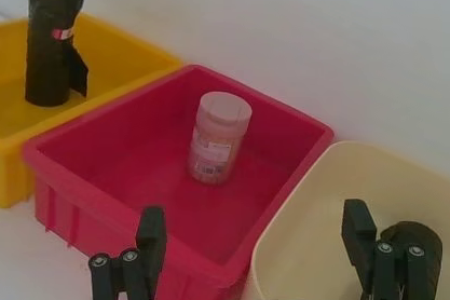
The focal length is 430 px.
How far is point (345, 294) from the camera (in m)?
0.353
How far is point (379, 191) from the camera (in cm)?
42.1
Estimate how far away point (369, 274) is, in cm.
14.0
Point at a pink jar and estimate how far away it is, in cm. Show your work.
Position in the image: (225, 116)
Edge pixels: (201, 180), (230, 94)
Size in the image = sqrt((230 - 201)^2 + (180 - 94)^2) = 91 px
Actual size ≈ 8.8 cm
Distance = focal length * actual size / size in the image = 430 * 8.8 / 91 = 41.6 cm
